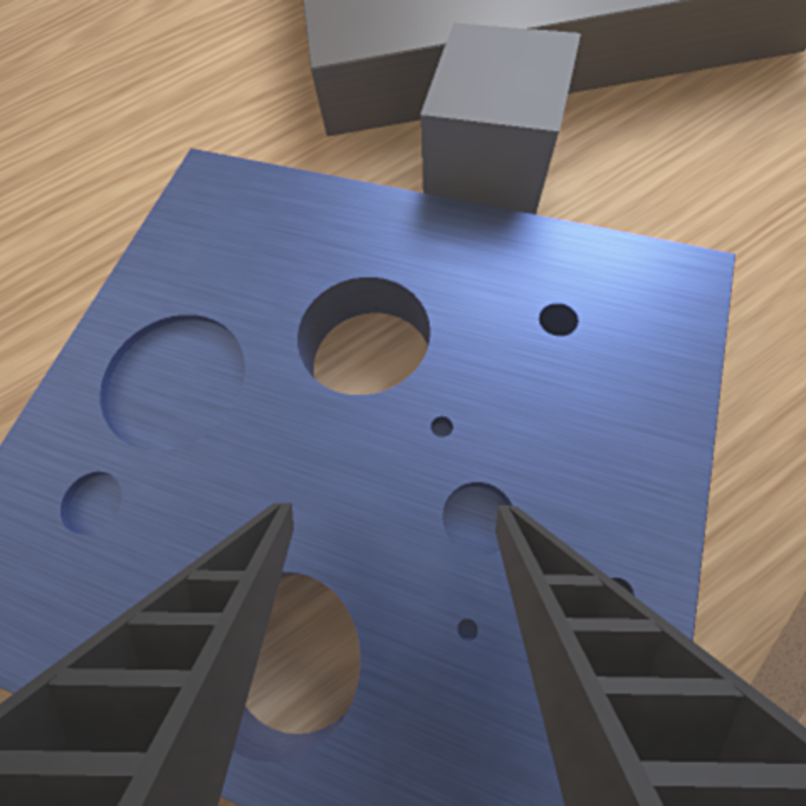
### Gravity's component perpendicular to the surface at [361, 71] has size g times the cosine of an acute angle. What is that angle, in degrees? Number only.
90

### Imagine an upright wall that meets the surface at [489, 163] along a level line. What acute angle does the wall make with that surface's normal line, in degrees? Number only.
90

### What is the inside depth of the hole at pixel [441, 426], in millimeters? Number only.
5

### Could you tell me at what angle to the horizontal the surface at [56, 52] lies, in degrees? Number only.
0

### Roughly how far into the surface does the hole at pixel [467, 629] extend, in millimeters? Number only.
4

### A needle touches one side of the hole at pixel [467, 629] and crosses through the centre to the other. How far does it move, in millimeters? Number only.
4

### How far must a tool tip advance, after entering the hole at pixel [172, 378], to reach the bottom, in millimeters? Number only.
3

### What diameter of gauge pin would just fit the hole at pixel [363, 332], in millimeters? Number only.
37

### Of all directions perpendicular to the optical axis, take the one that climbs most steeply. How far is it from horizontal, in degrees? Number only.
22

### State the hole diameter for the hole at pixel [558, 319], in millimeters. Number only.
11

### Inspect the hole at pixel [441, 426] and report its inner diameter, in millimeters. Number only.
6

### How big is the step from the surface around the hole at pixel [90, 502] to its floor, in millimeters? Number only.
3

